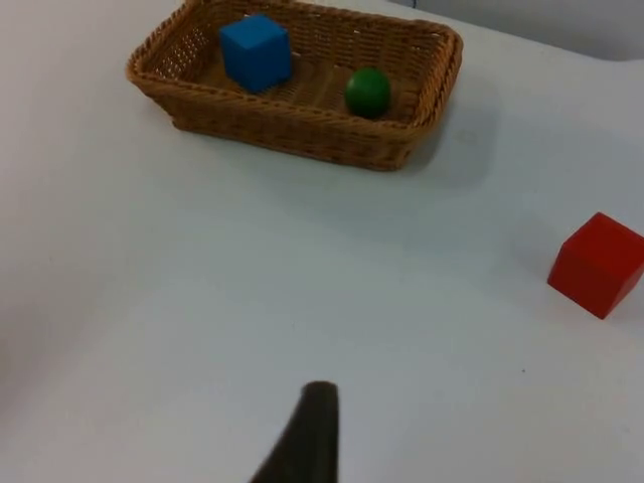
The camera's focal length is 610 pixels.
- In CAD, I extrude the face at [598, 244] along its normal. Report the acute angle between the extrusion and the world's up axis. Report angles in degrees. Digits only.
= 2
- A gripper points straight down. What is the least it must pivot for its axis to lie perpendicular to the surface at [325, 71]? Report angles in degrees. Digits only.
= 1
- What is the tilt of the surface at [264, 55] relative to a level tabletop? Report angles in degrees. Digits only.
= 90
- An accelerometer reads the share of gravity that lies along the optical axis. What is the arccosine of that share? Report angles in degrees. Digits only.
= 42
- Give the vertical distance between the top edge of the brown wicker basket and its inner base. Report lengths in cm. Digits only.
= 5.6
